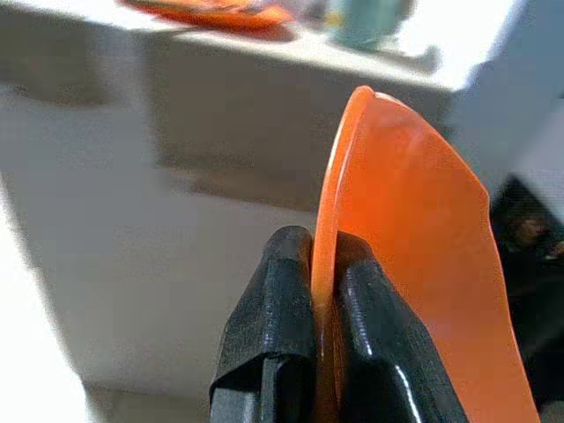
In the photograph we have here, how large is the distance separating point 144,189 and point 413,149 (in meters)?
0.338

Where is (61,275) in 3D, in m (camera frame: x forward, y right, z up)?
(0.514, -0.322, -0.093)

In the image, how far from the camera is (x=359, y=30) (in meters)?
0.396

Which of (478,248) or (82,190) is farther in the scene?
(82,190)

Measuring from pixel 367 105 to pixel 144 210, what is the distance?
37.5cm

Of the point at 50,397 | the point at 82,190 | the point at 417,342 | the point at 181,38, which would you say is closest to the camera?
the point at 417,342

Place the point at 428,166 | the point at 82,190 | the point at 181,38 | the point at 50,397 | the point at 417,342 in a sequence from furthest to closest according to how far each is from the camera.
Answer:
the point at 50,397, the point at 82,190, the point at 181,38, the point at 428,166, the point at 417,342

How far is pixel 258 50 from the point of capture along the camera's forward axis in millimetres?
321

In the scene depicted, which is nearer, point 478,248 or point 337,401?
point 337,401

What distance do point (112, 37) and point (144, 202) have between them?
17.7cm

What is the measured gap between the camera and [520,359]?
0.563ft

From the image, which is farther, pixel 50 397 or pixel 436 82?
pixel 50 397

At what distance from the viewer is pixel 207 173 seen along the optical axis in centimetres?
38.8

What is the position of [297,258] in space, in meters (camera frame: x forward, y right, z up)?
(0.074, 0.003, -0.010)

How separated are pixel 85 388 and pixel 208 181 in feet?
2.140

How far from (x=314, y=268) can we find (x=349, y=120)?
4.2 cm

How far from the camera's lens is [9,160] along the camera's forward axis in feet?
1.287

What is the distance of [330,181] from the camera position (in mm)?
82

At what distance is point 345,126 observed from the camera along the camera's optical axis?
0.092 meters

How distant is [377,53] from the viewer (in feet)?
1.242

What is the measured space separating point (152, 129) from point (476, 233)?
1.008ft

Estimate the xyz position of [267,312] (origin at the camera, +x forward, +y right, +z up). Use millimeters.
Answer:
(62, -3, -17)

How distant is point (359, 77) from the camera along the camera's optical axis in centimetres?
32.9
